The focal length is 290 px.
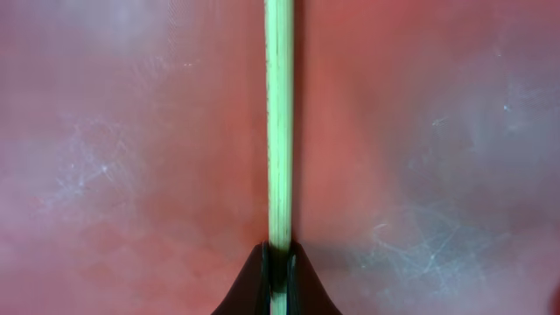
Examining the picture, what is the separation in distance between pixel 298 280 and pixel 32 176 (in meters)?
0.086

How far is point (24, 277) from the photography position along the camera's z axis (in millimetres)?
101

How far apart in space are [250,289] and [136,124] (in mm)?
55

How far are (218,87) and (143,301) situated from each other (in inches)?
3.34

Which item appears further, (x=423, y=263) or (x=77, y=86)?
(x=423, y=263)

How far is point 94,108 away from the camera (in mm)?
79

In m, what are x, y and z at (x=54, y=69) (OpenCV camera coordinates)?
(-0.061, -0.024, 0.076)

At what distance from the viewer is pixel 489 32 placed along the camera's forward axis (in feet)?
0.237

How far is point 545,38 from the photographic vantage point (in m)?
0.073

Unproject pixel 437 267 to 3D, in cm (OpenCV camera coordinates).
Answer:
(5.5, 3.8, 9.9)

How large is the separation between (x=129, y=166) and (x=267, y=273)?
0.052m

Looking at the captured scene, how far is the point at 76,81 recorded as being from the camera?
0.077 metres

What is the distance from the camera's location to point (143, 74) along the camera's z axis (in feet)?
0.249

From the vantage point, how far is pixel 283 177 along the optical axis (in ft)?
0.272

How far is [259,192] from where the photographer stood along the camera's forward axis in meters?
0.088

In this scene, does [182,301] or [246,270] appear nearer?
[246,270]

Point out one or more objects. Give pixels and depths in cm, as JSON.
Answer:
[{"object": "thin wooden chopstick", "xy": [278, 131], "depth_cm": 7.8}]
